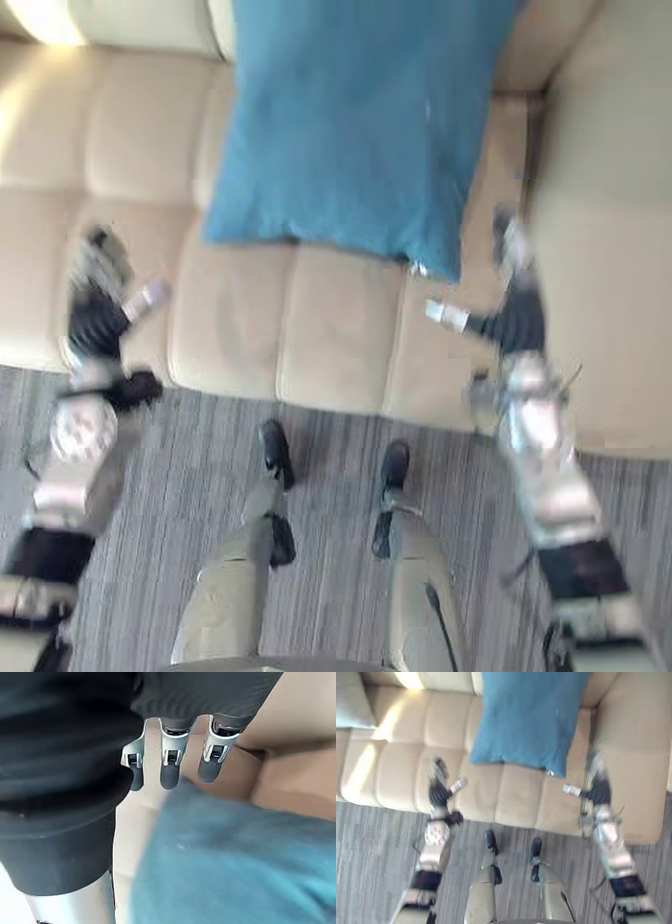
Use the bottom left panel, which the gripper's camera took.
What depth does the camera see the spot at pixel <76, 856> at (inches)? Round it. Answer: Around 3 in.
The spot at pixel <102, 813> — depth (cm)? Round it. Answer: Depth: 7 cm.
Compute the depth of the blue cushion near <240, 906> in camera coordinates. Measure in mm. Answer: Maybe 268 mm.
